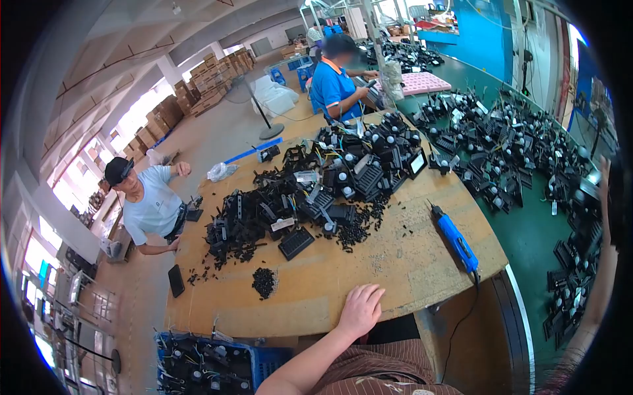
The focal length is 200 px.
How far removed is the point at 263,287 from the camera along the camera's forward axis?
57.7cm

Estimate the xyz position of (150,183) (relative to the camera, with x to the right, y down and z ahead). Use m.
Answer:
(-1.020, -0.110, 0.959)

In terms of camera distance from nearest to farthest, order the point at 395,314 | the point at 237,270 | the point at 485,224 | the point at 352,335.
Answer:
1. the point at 352,335
2. the point at 395,314
3. the point at 485,224
4. the point at 237,270

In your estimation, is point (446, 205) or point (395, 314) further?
point (446, 205)

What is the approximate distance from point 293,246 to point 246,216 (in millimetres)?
241

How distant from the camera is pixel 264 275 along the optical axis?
0.60 metres

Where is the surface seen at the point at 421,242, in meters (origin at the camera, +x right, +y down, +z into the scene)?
(0.306, 0.119, 0.519)

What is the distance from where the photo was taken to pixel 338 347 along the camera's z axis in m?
0.36

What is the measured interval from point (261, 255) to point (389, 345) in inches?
21.34

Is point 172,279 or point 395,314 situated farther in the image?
point 172,279

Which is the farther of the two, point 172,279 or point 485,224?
point 172,279

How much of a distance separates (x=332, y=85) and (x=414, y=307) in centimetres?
122.3

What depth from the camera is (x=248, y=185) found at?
93.8 cm

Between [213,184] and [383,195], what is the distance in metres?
0.90

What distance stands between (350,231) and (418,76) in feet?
4.70

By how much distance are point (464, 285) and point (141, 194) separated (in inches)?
61.05

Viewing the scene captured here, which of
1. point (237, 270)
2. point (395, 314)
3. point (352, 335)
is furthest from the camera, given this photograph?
point (237, 270)

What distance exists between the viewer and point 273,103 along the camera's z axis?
3.29 metres

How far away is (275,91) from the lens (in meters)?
3.44

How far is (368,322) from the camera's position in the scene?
0.40 m

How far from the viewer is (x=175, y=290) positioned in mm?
650

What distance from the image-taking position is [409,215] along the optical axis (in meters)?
0.59

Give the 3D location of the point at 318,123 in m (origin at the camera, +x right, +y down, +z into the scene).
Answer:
(0.060, -1.219, 3.048)
